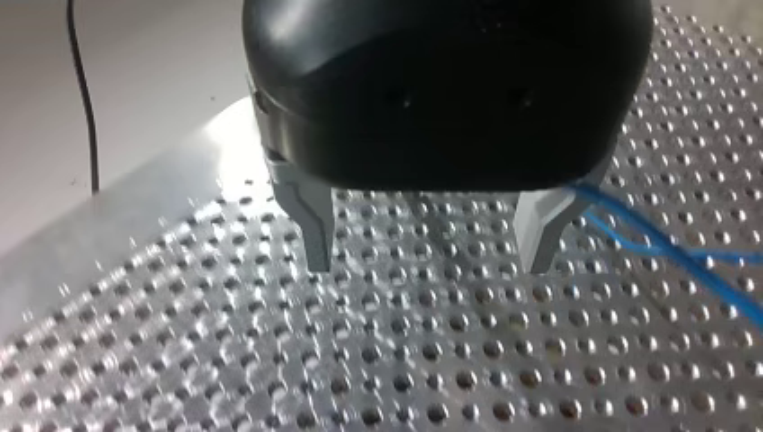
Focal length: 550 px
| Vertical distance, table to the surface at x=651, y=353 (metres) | 0.000 |
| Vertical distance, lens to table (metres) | 0.239 |
